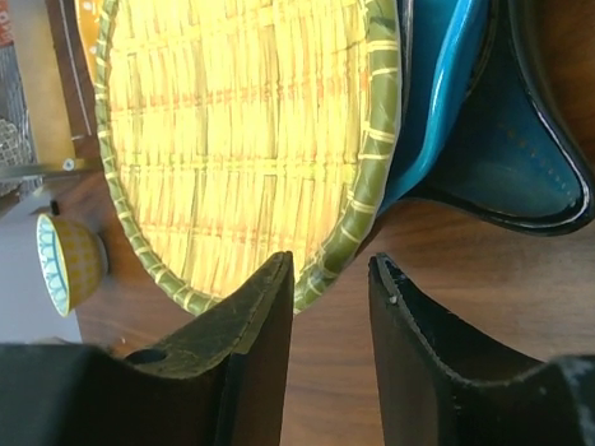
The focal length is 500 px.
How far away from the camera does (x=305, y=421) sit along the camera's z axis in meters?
0.340

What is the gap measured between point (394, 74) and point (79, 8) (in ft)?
1.253

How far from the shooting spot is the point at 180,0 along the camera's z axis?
21.1 centimetres

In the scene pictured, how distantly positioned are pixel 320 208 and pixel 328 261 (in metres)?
0.018

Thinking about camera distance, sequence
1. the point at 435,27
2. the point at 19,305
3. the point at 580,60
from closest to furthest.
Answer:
1. the point at 435,27
2. the point at 580,60
3. the point at 19,305

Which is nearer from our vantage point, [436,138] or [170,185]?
[436,138]

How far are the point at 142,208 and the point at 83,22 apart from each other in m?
0.258

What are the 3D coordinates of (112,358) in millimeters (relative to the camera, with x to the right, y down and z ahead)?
(-15, 11, 42)

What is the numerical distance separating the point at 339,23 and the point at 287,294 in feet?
0.253

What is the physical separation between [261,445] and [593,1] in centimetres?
15.9

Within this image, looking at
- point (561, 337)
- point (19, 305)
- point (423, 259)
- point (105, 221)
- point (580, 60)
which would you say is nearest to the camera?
point (580, 60)

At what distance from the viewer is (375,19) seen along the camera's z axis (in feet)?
0.401

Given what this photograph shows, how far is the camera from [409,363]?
2.89 inches

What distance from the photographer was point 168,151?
9.25 inches

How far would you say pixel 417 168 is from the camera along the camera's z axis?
0.139 m

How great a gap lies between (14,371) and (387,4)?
4.53 inches

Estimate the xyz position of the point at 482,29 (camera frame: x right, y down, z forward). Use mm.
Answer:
(49, -51, 128)

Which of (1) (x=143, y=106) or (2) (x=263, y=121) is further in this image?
(1) (x=143, y=106)

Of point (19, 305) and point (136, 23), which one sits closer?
point (136, 23)

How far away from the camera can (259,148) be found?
188 mm

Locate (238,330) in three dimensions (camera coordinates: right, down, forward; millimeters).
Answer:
(-10, 19, 89)

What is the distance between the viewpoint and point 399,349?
0.274 feet

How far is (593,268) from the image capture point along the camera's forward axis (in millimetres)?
167
